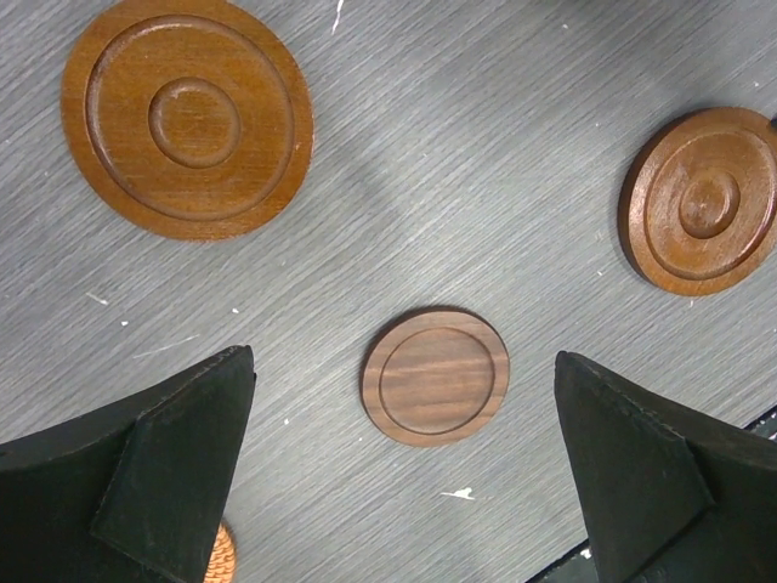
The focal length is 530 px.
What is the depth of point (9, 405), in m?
0.272
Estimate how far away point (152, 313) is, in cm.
27.2
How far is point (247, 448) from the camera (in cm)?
30.6
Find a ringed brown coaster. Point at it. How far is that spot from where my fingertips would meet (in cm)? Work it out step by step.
Where the fingertips would meet: pixel (402, 358), depth ~ 14.9 cm
Ringed brown coaster: pixel (187, 122), depth ~ 24.1 cm
Ahead = object depth - fingertip depth = 24.1 - 14.9 = 9.2 cm
Right of the fingertips ~ -10.1 cm
Down from the fingertips ~ -9.8 cm
Straight-line distance = sqrt(ahead**2 + right**2 + down**2) = sqrt(9.2**2 + (-10.1)**2 + (-9.8)**2) = 16.8 cm
